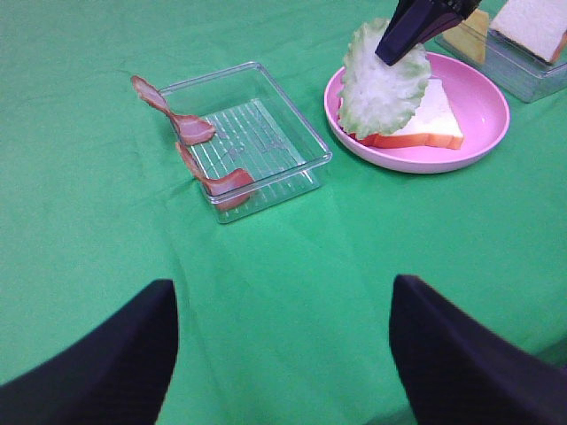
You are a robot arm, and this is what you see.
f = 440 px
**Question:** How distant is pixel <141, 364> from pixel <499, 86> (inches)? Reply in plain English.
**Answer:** Looks like 24.0 inches.

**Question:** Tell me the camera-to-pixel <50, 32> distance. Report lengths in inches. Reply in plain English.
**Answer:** Roughly 27.5 inches from the viewpoint.

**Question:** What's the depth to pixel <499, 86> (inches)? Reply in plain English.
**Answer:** The camera is 23.0 inches from pixel <499, 86>.

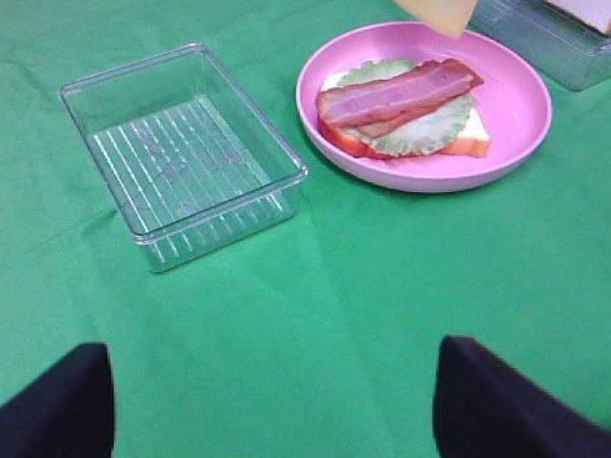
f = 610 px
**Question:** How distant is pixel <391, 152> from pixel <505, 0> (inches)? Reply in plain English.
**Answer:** Looks like 9.1 inches.

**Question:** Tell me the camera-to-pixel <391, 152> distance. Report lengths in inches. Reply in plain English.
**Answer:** Roughly 19.5 inches from the viewpoint.

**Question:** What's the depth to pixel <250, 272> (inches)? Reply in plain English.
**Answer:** The camera is 17.4 inches from pixel <250, 272>.

